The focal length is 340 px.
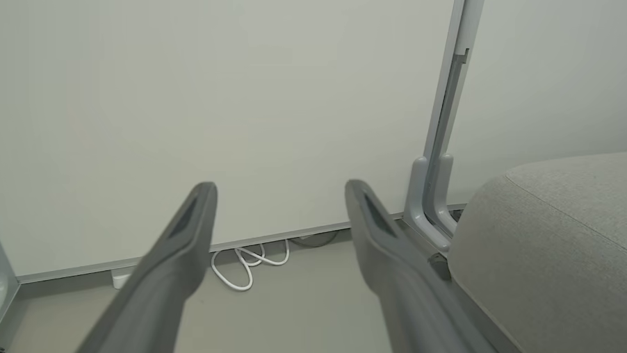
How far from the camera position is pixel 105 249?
2.289 feet

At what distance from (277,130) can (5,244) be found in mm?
587

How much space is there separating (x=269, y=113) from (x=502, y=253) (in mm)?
483

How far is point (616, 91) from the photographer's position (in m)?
0.975

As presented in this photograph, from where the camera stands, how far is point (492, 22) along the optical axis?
2.503 feet

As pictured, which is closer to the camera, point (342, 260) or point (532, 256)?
point (532, 256)

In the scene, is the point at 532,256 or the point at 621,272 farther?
the point at 532,256

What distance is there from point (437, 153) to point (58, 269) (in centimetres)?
92.8

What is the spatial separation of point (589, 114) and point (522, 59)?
0.342 m

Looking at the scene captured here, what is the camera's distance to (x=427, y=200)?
966 millimetres

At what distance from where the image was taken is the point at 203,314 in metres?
0.709

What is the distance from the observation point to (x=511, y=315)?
21.61 inches

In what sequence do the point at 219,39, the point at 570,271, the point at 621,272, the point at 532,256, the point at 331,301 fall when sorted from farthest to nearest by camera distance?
the point at 331,301 → the point at 219,39 → the point at 532,256 → the point at 570,271 → the point at 621,272

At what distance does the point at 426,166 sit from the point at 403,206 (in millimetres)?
127

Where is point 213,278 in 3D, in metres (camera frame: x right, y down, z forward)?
(-0.236, 0.244, 0.799)

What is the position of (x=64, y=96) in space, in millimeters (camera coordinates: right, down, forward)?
(-426, -137, 543)

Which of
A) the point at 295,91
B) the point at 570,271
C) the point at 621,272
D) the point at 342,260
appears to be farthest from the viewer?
the point at 342,260

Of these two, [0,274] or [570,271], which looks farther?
[0,274]

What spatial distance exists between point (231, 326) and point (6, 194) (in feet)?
1.627

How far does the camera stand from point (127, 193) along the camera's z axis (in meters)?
0.658

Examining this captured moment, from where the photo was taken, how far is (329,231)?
3.208 ft

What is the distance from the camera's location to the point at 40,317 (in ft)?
2.178

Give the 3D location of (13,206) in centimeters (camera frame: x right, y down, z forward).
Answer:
(-56.6, 5.8, 59.4)
